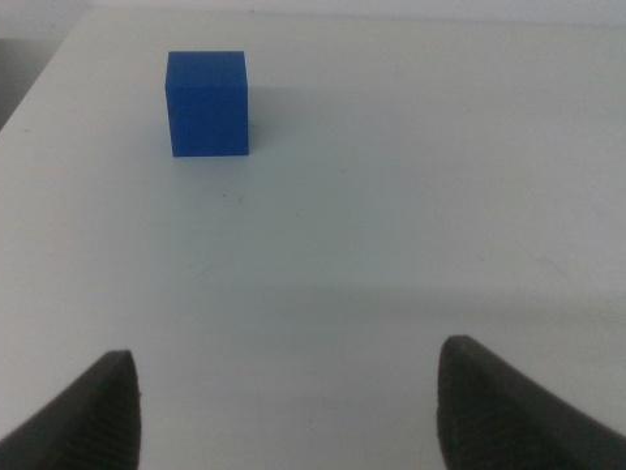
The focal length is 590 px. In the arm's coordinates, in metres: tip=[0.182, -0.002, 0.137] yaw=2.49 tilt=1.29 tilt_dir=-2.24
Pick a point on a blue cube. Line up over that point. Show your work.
Blue cube: pixel (208, 102)
Spot straight below the gripper: below the picture
Gap right in the picture ≈ -0.040 m
Gap up in the picture ≈ 0.267 m
Picture right, in the arm's axes = (cos(yaw), sin(yaw)) = (cos(2.49), sin(2.49)) = (-0.795, 0.606)
Picture up, in the arm's axes = (-sin(yaw), cos(yaw)) = (-0.606, -0.795)
Move = gap right * picture right + gap up * picture up = -0.040 * (-0.795, 0.606) + 0.267 * (-0.606, -0.795) = (-0.130, -0.237) m
Goal = tip + move = (0.182, -0.002) + (-0.130, -0.237) = (0.052, -0.239) m
Length of the move = sqrt((-0.130)^2 + (-0.237)^2) = 0.270 m
Lined up before the move (within 0.02 m)? 0.270 >= 0.02, so no
